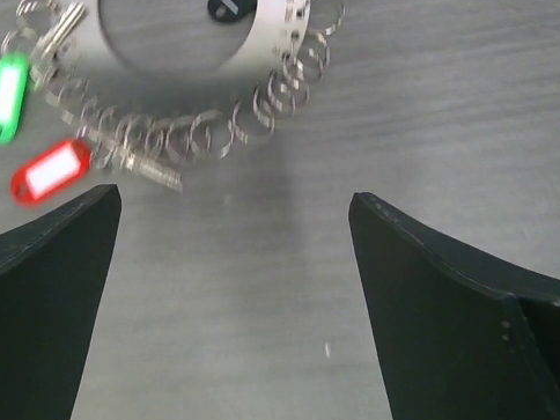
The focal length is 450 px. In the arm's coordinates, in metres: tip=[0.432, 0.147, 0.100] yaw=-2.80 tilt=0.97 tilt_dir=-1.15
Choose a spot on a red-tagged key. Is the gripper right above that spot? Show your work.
Red-tagged key: pixel (61, 164)
Going straight down, the gripper lands at: (252, 200)
Gap right in the picture ≈ -0.100 m
Gap up in the picture ≈ 0.017 m
Picture right, in the arm's axes = (cos(yaw), sin(yaw)) = (cos(-2.80), sin(-2.80)) = (-0.942, -0.335)
Picture up, in the arm's axes = (-sin(yaw), cos(yaw)) = (0.335, -0.942)
Move = gap right · picture right + gap up · picture up = -0.100 · (-0.942, -0.335) + 0.017 · (0.335, -0.942) = (0.100, 0.017) m
Target = tip + move = (0.432, 0.147) + (0.100, 0.017) = (0.532, 0.164) m
Distance to move = √(0.100² + 0.017²) = 0.101 m
Lined up (within 0.02 m)? 0.101 ≥ 0.02, so no
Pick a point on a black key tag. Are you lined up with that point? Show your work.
Black key tag: pixel (231, 2)
Going straight down, the gripper lands at: (252, 200)
Gap right in the picture ≈ -0.011 m
Gap up in the picture ≈ 0.103 m
Picture right, in the arm's axes = (cos(yaw), sin(yaw)) = (cos(-2.80), sin(-2.80)) = (-0.942, -0.335)
Picture up, in the arm's axes = (-sin(yaw), cos(yaw)) = (0.335, -0.942)
Move = gap right · picture right + gap up · picture up = -0.011 · (-0.942, -0.335) + 0.103 · (0.335, -0.942) = (0.045, -0.093) m
Target = tip + move = (0.432, 0.147) + (0.045, -0.093) = (0.477, 0.054) m
Distance to move = √(0.045² + (-0.093)²) = 0.103 m
Lined up (within 0.02 m)? 0.103 ≥ 0.02, so no
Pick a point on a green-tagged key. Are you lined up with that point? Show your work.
Green-tagged key: pixel (10, 72)
Going straight down, the gripper lands at: (252, 200)
Gap right in the picture ≈ -0.130 m
Gap up in the picture ≈ 0.067 m
Picture right, in the arm's axes = (cos(yaw), sin(yaw)) = (cos(-2.80), sin(-2.80)) = (-0.942, -0.335)
Picture up, in the arm's axes = (-sin(yaw), cos(yaw)) = (0.335, -0.942)
Move = gap right · picture right + gap up · picture up = -0.130 · (-0.942, -0.335) + 0.067 · (0.335, -0.942) = (0.145, -0.020) m
Target = tip + move = (0.432, 0.147) + (0.145, -0.020) = (0.577, 0.127) m
Distance to move = √(0.145² + (-0.020)²) = 0.146 m
Lined up (within 0.02 m)? 0.146 ≥ 0.02, so no
